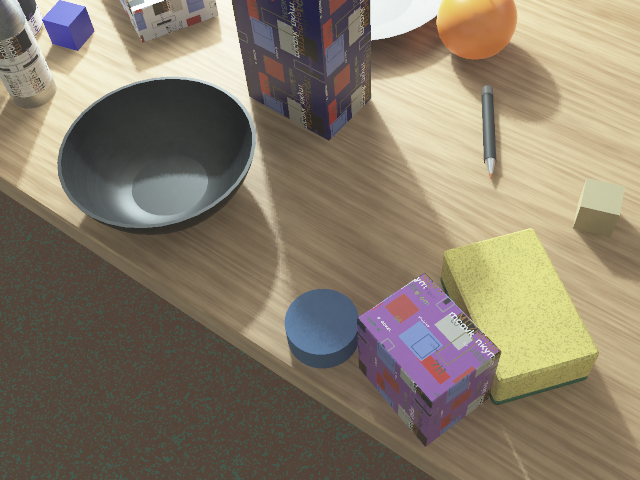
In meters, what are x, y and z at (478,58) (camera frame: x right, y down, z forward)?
(0.148, -0.169, 0.739)

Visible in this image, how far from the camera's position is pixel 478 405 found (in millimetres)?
559

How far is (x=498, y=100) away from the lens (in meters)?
0.727

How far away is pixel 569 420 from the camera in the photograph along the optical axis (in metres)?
0.551

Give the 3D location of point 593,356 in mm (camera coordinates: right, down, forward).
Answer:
(185, 79, 535)

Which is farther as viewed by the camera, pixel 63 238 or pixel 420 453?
pixel 63 238

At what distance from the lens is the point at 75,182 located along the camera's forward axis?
2.138 feet

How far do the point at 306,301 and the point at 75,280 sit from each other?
3.402 feet

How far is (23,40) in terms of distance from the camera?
2.301 ft

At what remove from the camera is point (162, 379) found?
1.392 metres

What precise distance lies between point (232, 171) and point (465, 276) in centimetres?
22.3

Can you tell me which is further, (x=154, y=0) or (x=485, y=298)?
(x=154, y=0)

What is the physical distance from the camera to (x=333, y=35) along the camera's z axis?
0.625 m

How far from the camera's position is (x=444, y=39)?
2.413 feet

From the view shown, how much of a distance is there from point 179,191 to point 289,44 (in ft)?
0.512

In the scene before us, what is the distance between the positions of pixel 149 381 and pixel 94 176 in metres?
0.784

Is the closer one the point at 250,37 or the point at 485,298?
the point at 485,298
